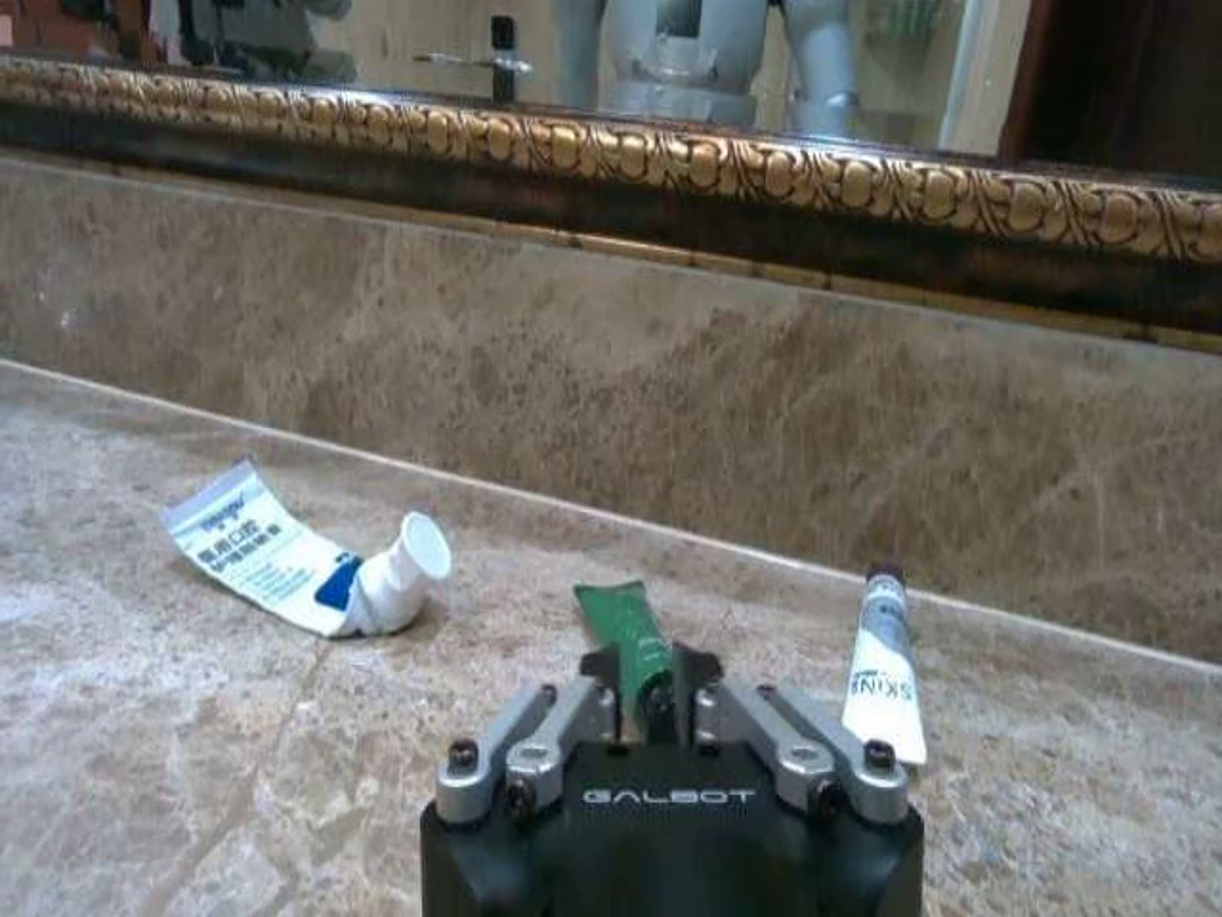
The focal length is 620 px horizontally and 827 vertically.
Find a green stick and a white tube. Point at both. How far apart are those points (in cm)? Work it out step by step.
Green stick: pixel (621, 616), depth ≈ 30.1 cm
White tube: pixel (883, 660), depth ≈ 28.3 cm
Offset across the image ≈ 12.0 cm
Depth offset = 30.1 - 28.3 = 1.8 cm
Total distance = sqrt(offset across the image^2 + depth offset^2) = sqrt(12.0^2 + 1.8^2) = 12.1 cm
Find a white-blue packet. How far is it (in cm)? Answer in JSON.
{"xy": [287, 554], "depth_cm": 32.2}
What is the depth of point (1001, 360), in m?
0.324
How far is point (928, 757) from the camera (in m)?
0.260
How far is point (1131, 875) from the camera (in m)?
0.223
